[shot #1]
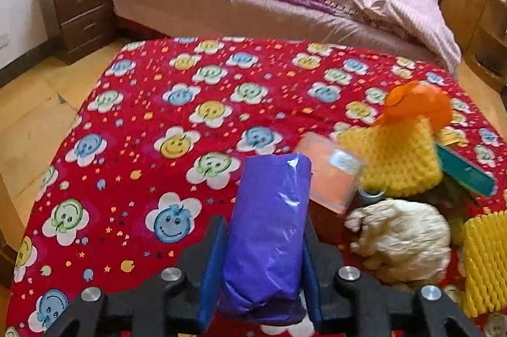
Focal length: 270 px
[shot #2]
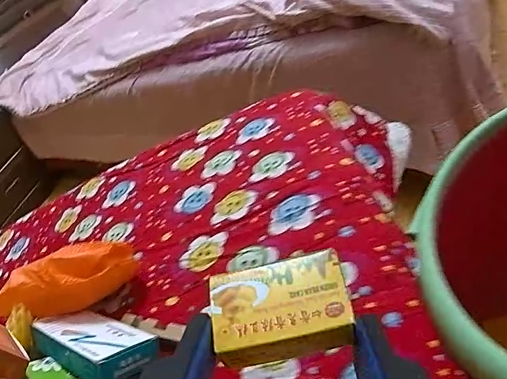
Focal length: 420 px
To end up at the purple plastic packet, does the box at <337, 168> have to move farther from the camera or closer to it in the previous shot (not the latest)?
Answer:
closer
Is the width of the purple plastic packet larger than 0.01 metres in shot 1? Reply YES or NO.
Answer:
YES
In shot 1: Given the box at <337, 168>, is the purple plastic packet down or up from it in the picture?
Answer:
down
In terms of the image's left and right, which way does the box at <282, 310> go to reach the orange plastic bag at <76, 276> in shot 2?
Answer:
left
